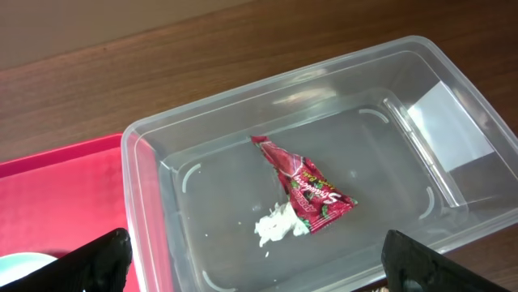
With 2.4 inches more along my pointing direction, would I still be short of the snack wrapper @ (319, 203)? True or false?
True

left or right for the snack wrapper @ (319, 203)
Right

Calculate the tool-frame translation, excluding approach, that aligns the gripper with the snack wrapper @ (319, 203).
2.3 inches to the right / 3.3 inches down

